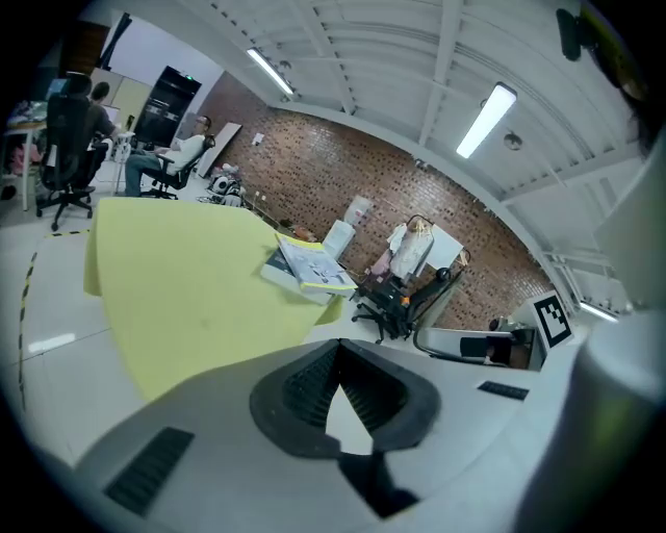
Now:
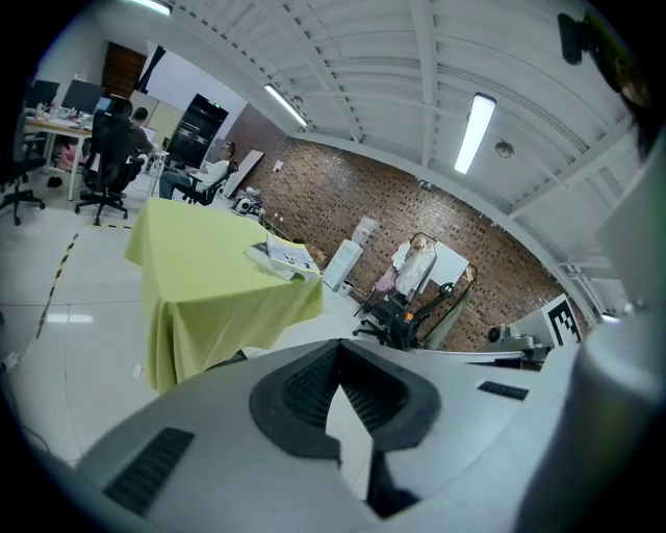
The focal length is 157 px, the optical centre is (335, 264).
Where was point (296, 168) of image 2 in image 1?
[278, 140]
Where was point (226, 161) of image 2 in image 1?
[201, 136]
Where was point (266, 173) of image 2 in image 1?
[245, 147]
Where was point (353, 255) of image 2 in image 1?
[346, 237]
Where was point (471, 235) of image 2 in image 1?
[465, 219]
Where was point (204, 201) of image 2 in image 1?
[177, 184]
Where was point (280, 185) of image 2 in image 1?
[261, 160]
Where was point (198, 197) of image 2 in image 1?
[170, 180]
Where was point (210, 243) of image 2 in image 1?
[204, 268]
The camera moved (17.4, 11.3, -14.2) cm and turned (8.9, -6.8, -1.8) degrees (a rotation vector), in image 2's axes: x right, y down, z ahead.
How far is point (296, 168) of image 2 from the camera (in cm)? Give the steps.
Match in image 1: (278, 140)
Lens distortion: too large to triangulate
Depth by eye ≈ 351.7 cm
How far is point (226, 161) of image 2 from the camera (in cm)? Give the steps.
Match in image 1: (201, 136)
Lens distortion: too large to triangulate
Depth by eye ≈ 171.6 cm
